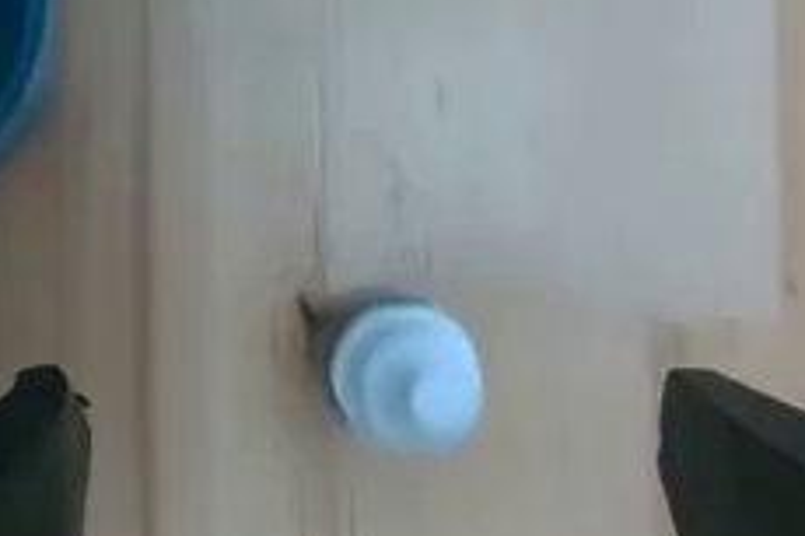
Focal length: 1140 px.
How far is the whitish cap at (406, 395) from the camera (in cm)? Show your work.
True span ≈ 1.8 cm
Edge pixels: (406, 303), (406, 450)
Span in the image = 450 - 303 = 147 px
Distance from the camera = focal length · true span / span in the image = 1140 · 1.8 / 147 = 14.0 cm
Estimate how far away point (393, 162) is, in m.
0.172
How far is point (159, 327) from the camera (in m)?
0.169
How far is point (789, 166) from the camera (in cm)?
17.5
